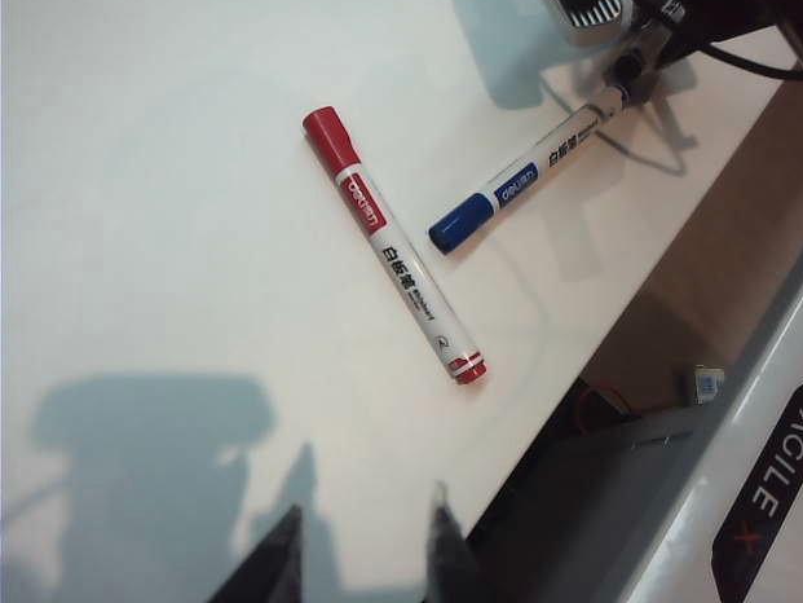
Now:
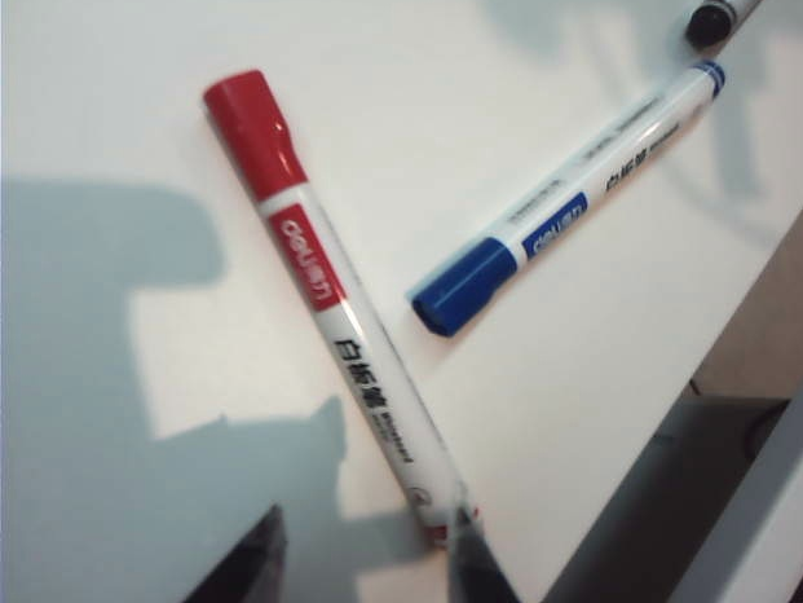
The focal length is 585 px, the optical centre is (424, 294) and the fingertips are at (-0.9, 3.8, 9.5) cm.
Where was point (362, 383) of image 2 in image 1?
[400, 273]
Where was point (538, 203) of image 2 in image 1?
[506, 172]
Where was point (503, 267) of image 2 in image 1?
[483, 208]
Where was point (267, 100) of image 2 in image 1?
[335, 121]
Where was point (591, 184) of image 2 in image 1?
[538, 157]
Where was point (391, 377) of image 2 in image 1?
[416, 270]
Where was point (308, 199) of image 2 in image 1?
[361, 171]
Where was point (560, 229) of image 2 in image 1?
[520, 186]
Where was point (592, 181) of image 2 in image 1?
[539, 156]
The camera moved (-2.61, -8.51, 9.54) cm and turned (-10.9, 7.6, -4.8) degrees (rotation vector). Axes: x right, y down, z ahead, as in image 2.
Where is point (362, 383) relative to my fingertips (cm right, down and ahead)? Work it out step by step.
Same point in image 1: (400, 273)
Lens distortion: small
Corrected for the turn = (400, 273) rotated by (10.9, -7.6, 4.8) degrees = (326, 153)
Disparity in y = 153 - 383 = -230 px
Pixels from centre = 153 - 294 = -141 px
Depth = (focal length * move down - pixels from centre * move ahead) / disparity = (585 * (-8.51) - (-141) * 9.54) / (-230) = (-4978.35 - (-1345.14)) / (-230) = -3633.21 / (-230) = 15.8 cm
Right of the camera = (x - centre x) * depth / focal length = (362 - 424) * 15.8 / 585 = -1.7 cm
Down from the camera = (y - centre y) * depth / focal length = (383 - 294) * 15.8 / 585 = 2.4 cm
Offset = (right, down, depth) - fingertips = (-1.7, 2.4, 15.8) - (-0.9, 3.8, 9.5) = (-0.8, -1.4, 6.3) cm
Would closing now pinch that exact spot? no
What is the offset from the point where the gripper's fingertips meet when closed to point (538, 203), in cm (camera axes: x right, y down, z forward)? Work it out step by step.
Same point in image 1: (506, 172)
Lens distortion: small
Corrected for the turn = (506, 172) rotated by (10.9, -7.6, 4.8) degrees = (445, 56)
Disparity in y = 56 - 203 = -147 px
Pixels from centre = 56 - 294 = -238 px
Depth = (focal length * move down - pixels from centre * move ahead) / disparity = (585 * (-8.51) - (-238) * 9.54) / (-147) = (-4978.35 - (-2270.52)) / (-147) = -2707.83 / (-147) = 18.4 cm
Right of the camera = (x - centre x) * depth / focal length = (538 - 424) * 18.4 / 585 = 3.6 cm
Down from the camera = (y - centre y) * depth / focal length = (203 - 294) * 18.4 / 585 = -2.9 cm
Offset = (right, down, depth) - fingertips = (3.6, -2.9, 18.4) - (-0.9, 3.8, 9.5) = (4.5, -6.7, 8.9) cm
Would closing now pinch that exact spot? no
